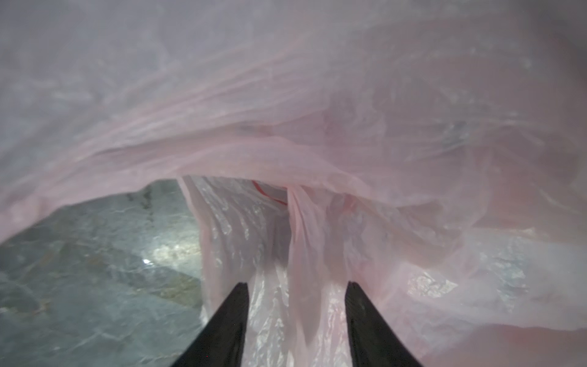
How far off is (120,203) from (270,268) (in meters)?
0.078

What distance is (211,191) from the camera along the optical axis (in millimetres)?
97

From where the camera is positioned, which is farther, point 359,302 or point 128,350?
point 128,350

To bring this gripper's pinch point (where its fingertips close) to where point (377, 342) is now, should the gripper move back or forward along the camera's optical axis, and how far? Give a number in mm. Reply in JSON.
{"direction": "back", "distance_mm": 33}

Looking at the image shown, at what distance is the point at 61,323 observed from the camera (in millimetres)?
111

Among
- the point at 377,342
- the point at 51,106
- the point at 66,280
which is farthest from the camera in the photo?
the point at 66,280

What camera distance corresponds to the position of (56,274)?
104 millimetres

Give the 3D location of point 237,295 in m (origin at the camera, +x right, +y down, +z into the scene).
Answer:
(-0.023, 0.044, 0.081)

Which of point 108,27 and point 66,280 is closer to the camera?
point 108,27

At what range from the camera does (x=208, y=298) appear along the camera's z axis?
0.114 metres

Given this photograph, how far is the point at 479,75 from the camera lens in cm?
9.3

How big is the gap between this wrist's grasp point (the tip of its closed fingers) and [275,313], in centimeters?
2.8

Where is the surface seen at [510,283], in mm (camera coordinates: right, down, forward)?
(118, 55, 113)

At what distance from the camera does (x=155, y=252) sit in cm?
10.6

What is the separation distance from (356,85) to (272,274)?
0.093 metres

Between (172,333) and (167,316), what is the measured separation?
0.012 meters

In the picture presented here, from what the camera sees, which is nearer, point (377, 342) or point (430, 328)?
point (377, 342)

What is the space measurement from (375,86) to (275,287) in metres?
0.103

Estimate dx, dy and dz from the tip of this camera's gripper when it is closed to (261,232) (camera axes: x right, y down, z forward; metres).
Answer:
(-0.016, -0.025, 0.008)

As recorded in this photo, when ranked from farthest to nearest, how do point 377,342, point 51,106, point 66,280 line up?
point 66,280
point 51,106
point 377,342

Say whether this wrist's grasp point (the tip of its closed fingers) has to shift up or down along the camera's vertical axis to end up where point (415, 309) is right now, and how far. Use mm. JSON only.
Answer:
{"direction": "down", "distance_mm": 19}

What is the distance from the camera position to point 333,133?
0.300 feet

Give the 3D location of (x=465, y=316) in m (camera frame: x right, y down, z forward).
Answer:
(0.096, 0.075, 0.117)

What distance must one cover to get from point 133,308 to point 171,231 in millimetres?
51

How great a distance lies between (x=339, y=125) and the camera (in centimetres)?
9.1

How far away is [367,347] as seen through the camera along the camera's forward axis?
0.221ft
